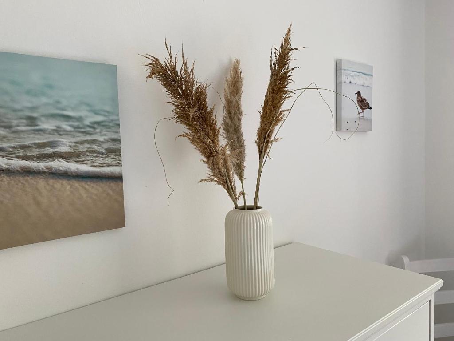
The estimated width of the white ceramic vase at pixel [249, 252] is 4 inches.
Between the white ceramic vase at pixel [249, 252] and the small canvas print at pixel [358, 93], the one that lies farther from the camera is the small canvas print.
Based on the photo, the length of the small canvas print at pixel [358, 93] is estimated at 10 inches.
